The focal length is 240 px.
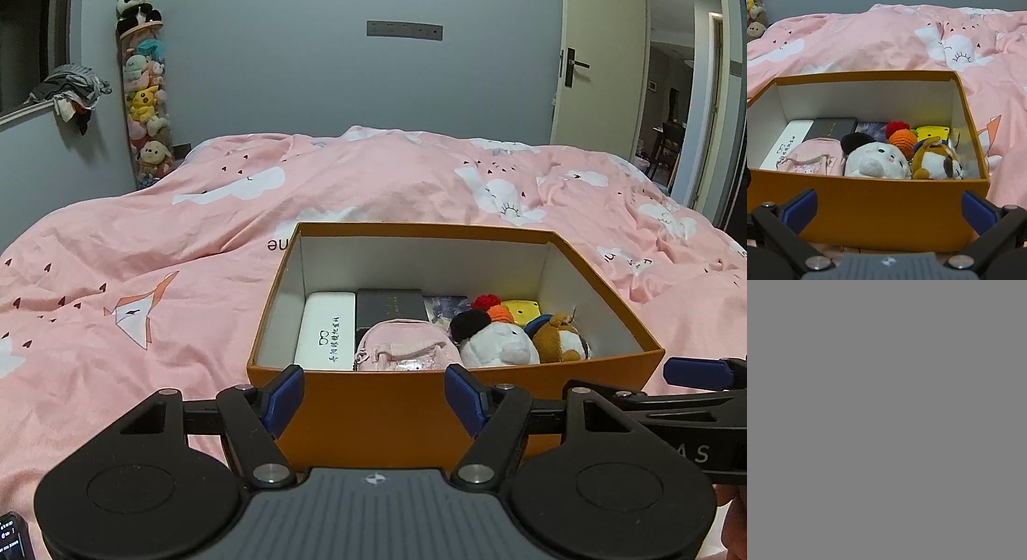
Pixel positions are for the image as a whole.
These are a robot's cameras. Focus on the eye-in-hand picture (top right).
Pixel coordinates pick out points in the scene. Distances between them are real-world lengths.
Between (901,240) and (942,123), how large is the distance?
0.21m

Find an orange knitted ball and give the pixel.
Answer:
[902,140]

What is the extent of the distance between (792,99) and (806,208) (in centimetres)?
31.5

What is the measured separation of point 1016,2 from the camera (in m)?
1.55

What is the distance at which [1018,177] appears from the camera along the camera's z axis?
0.764 feet

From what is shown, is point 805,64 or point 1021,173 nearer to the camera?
point 1021,173

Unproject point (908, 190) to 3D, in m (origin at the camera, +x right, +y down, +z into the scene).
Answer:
(0.016, 0.038, 0.181)

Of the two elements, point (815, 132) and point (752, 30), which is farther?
point (752, 30)

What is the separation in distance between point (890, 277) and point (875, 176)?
199mm

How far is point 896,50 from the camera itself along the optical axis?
47.4 centimetres

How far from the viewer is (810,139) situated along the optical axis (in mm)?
335

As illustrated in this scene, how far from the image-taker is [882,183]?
7.09 inches

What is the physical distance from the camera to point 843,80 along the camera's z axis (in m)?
0.36

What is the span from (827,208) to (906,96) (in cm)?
21.8

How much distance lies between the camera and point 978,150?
0.661 feet

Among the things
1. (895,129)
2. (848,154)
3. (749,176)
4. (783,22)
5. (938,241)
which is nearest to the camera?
(749,176)

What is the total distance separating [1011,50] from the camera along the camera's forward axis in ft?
1.96

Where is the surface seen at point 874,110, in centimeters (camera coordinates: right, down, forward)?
(-2.1, -4.7, 38.6)
